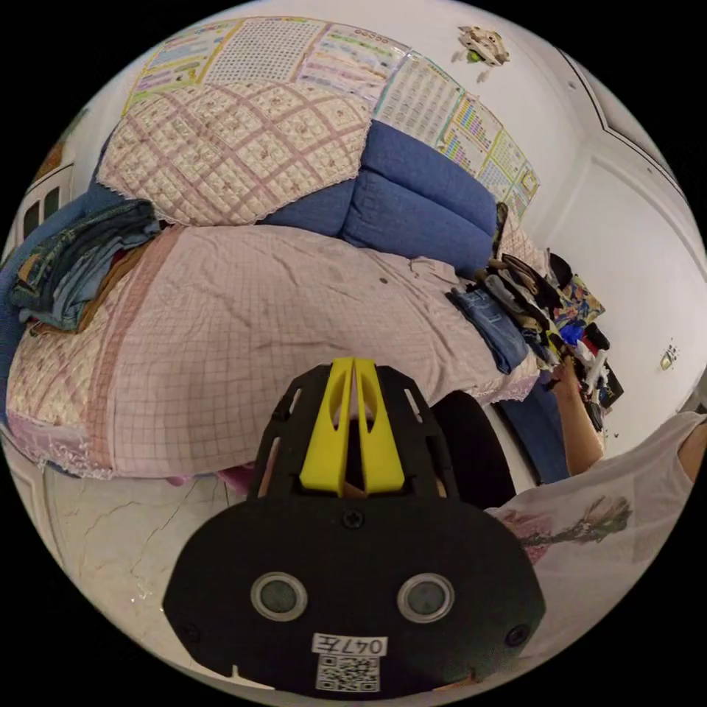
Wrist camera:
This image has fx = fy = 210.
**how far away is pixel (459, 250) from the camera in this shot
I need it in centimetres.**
103.0 cm

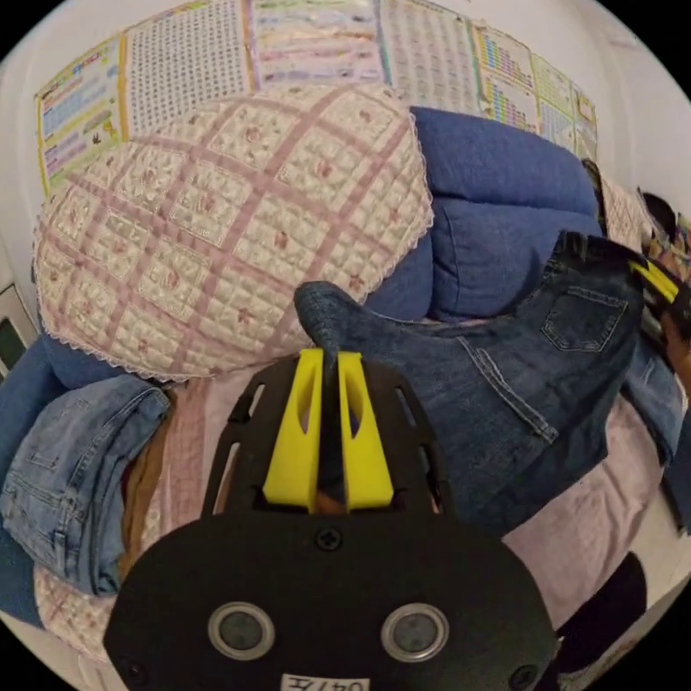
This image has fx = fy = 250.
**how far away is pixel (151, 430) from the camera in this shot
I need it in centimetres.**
39.7 cm

